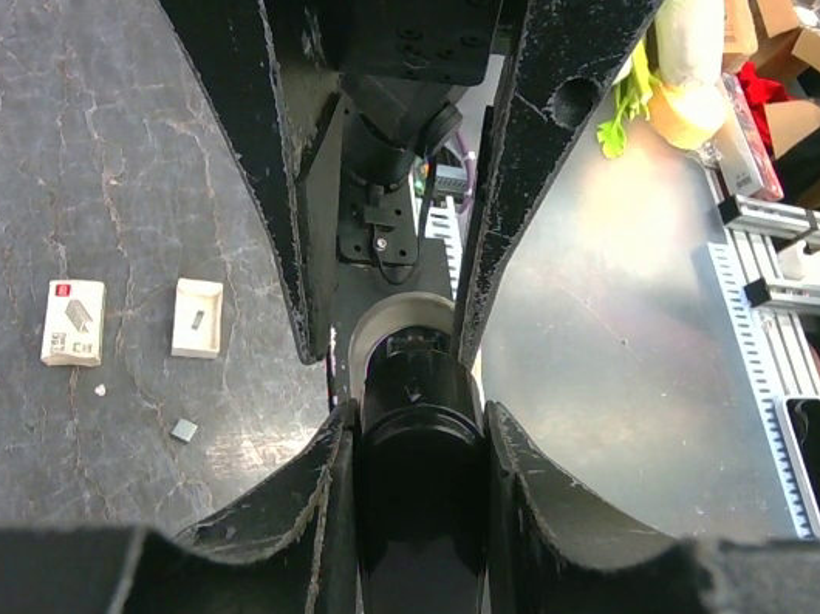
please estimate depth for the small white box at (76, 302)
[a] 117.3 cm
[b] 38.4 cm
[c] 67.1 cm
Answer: [b]
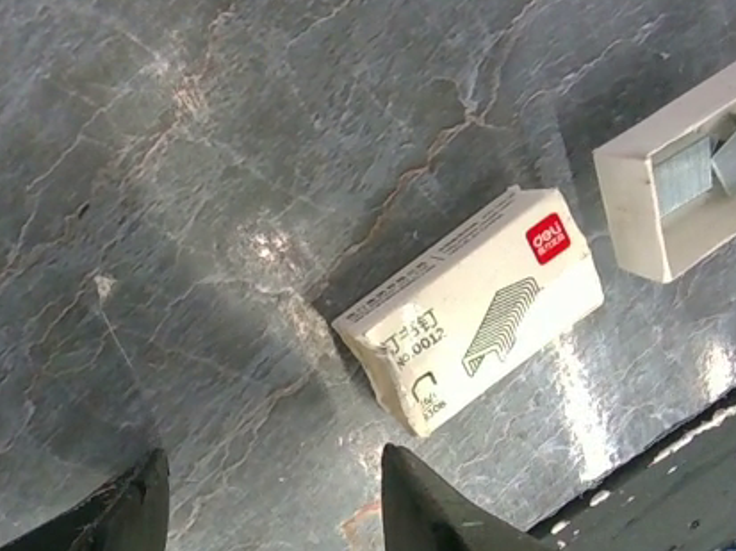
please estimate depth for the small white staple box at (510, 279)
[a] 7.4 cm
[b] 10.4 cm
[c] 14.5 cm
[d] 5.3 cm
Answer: [c]
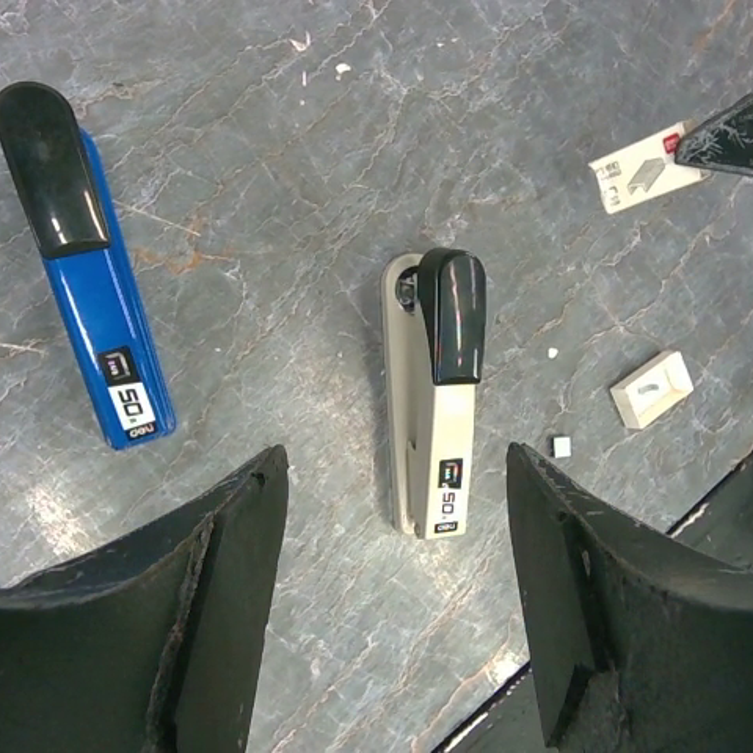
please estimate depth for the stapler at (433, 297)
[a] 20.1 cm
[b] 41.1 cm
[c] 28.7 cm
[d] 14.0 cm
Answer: [c]
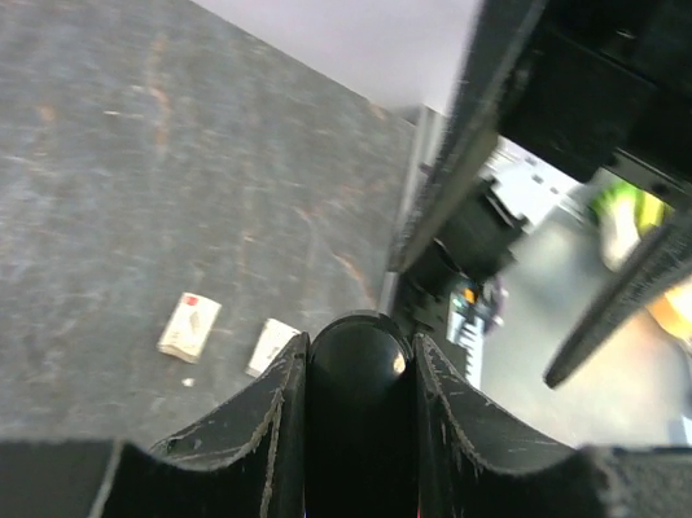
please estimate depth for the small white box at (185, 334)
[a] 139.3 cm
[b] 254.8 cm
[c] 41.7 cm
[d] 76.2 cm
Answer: [c]
